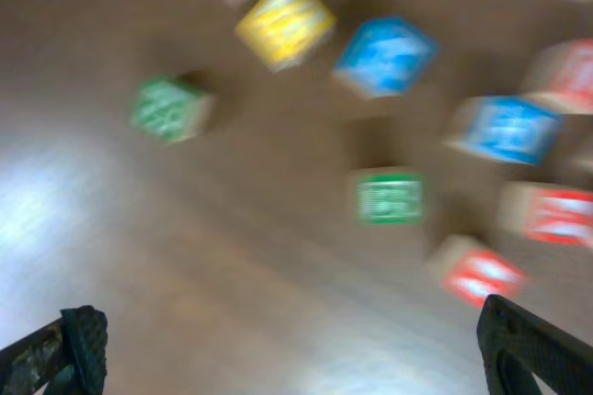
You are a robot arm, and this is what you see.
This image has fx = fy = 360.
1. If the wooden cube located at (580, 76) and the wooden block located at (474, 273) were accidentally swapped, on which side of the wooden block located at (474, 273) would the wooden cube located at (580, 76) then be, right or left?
left
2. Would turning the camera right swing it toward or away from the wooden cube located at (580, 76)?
toward
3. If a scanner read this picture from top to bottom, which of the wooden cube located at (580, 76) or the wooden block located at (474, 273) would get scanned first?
the wooden cube
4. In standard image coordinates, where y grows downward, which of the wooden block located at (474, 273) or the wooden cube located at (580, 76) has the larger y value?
the wooden block
